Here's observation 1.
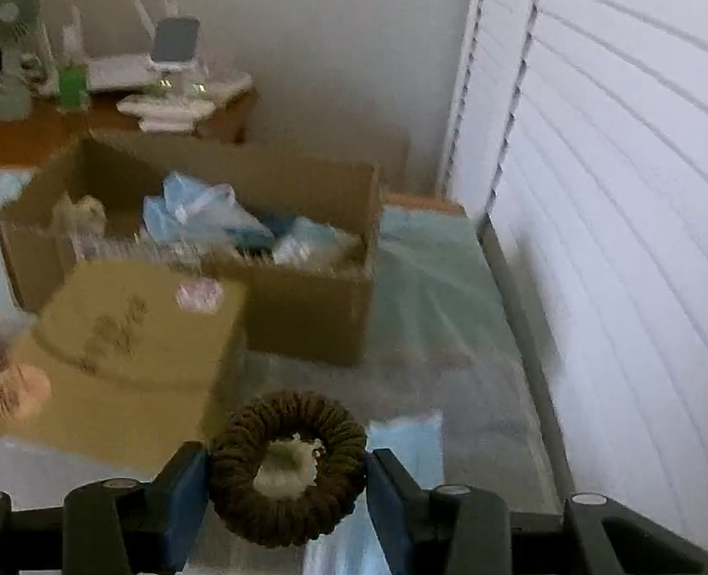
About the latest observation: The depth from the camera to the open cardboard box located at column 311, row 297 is 0.327 metres.
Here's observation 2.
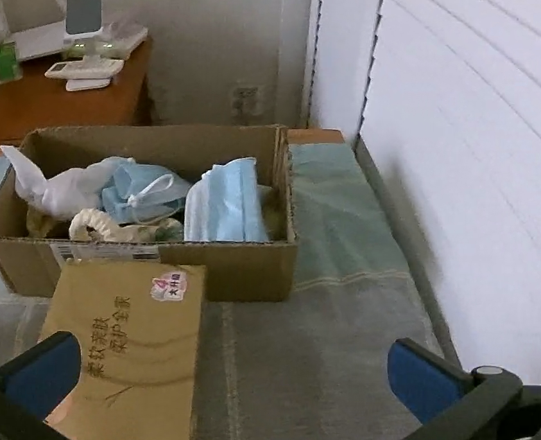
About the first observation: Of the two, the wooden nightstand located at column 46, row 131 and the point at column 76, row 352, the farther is the wooden nightstand located at column 46, row 131.
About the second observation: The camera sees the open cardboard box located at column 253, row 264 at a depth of 0.321 metres.
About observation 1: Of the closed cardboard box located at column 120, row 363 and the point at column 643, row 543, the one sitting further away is the closed cardboard box located at column 120, row 363.
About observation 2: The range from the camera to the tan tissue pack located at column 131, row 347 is 0.250 metres.
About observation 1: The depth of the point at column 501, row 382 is 0.356 metres.
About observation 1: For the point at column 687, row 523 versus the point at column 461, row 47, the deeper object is the point at column 461, row 47.
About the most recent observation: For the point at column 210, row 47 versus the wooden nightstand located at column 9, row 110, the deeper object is the point at column 210, row 47.
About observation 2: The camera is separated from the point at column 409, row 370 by 0.119 metres.
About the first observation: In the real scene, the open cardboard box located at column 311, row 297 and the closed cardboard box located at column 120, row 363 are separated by 0.113 metres, point to point.
